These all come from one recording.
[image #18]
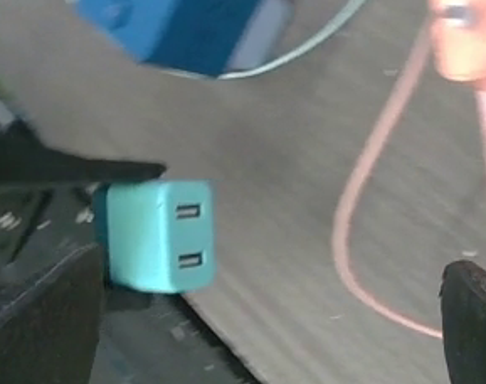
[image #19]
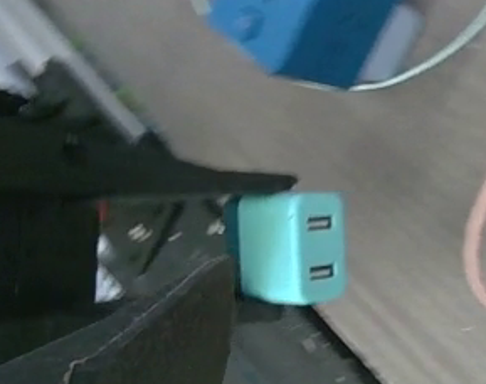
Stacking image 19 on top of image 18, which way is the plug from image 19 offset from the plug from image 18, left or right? right
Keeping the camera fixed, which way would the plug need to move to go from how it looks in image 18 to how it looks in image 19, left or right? right
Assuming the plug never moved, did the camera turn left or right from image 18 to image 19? left
